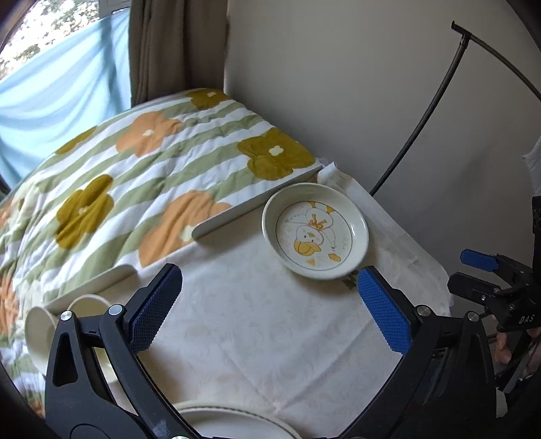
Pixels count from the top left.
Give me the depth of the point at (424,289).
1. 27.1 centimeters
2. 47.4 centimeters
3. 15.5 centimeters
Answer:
1
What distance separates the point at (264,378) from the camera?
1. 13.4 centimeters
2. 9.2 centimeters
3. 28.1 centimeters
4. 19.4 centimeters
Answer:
4
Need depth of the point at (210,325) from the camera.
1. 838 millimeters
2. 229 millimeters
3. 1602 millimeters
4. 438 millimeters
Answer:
2
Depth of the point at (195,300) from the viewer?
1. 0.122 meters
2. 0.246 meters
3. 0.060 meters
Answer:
2
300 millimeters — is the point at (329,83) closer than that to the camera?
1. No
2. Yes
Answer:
1
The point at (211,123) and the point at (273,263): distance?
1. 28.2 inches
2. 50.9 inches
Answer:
1
